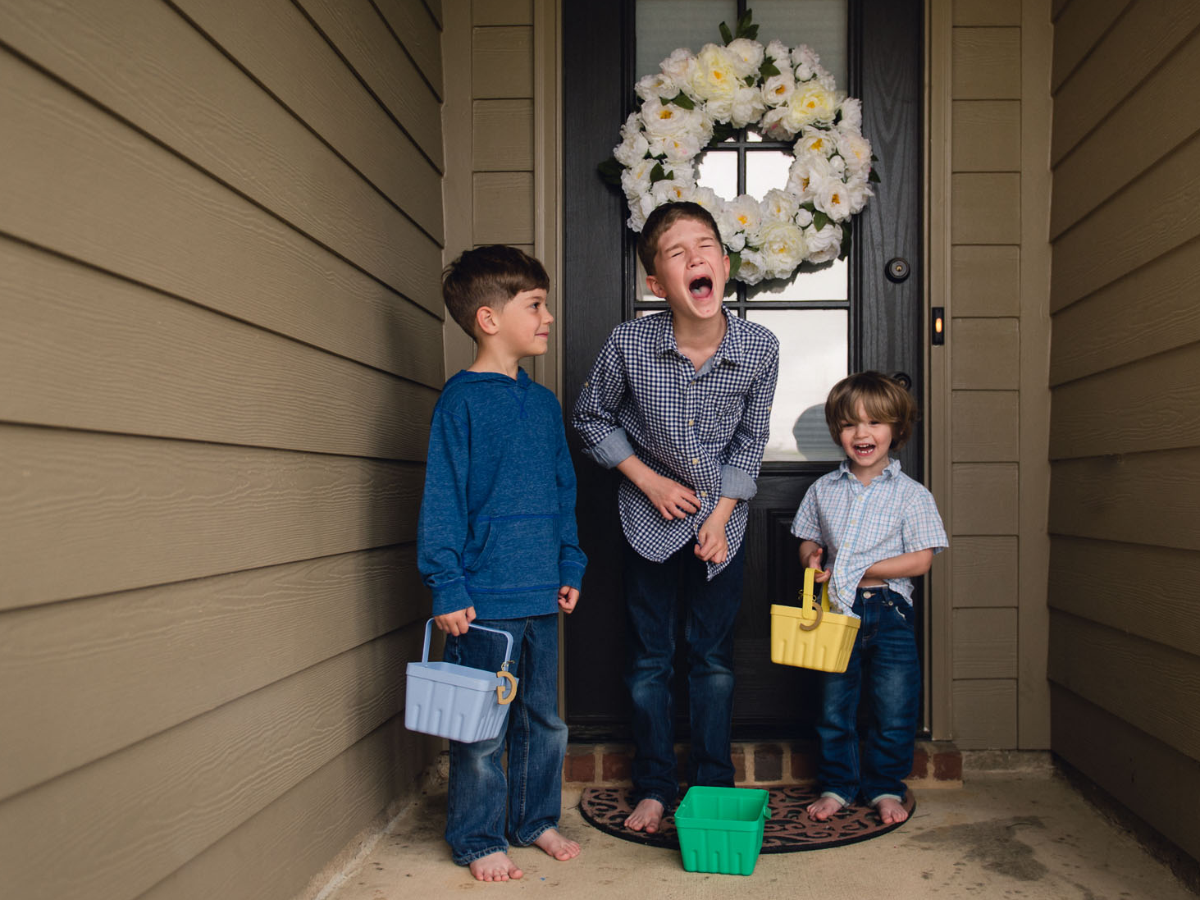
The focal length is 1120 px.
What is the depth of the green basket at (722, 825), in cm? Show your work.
Edge pixels: (674, 816), (769, 816)
Physical size: about 18.4 cm
Size in the image = 769 - 674 = 95 px
Distance from the camera = focal length * physical size / size in the image = 1120 * 18.4 / 95 = 216.9 cm
